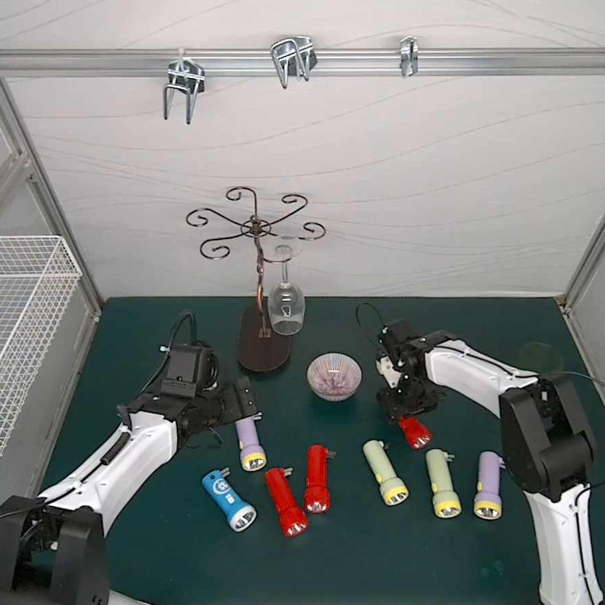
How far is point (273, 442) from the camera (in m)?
0.97
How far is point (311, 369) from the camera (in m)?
1.04
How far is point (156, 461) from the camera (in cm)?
59.0
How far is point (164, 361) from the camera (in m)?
0.71
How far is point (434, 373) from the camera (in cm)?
75.4
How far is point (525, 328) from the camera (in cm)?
119.6
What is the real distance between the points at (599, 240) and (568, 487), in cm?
72.8
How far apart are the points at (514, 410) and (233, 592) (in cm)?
54.4
